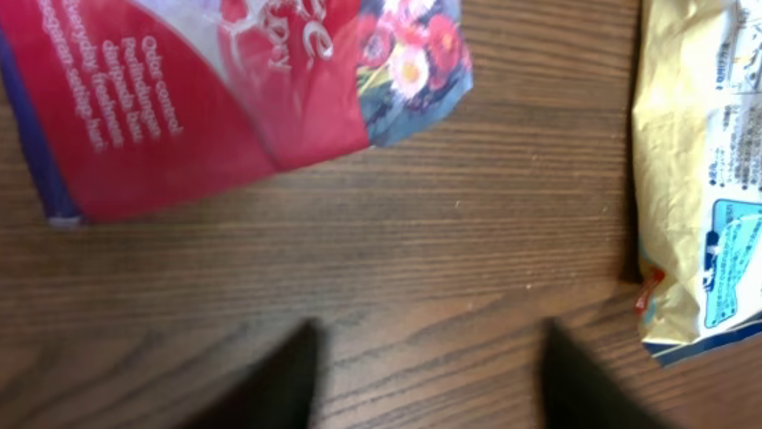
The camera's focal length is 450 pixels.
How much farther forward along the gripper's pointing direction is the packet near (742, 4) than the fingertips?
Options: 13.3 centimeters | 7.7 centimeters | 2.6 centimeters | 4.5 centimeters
13.3 centimeters
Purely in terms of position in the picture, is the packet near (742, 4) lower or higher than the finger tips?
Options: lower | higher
higher
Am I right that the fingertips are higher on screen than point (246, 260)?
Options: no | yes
no
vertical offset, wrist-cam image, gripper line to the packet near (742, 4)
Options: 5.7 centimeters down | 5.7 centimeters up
5.7 centimeters up
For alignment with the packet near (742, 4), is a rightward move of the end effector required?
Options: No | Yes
Yes
